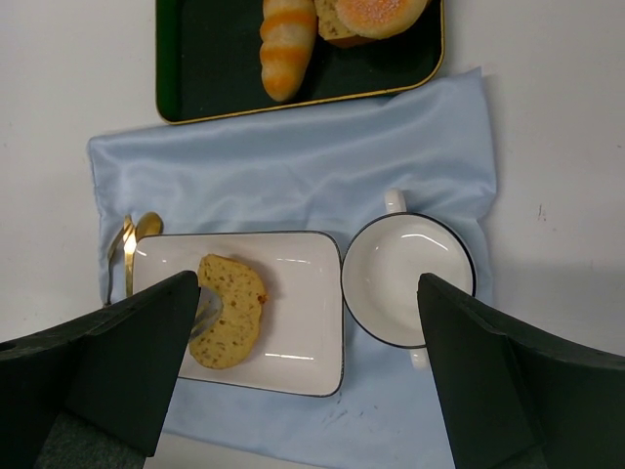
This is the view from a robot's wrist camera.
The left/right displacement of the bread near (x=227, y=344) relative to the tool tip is 8.8 cm left.
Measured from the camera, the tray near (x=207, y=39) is 43.3 cm away.
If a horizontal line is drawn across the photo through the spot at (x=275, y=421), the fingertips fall above it.
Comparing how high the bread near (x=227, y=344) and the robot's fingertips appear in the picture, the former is lower.
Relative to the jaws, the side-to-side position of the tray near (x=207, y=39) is 12.6 cm left.
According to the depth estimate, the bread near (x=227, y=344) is 38.0 cm from the camera.
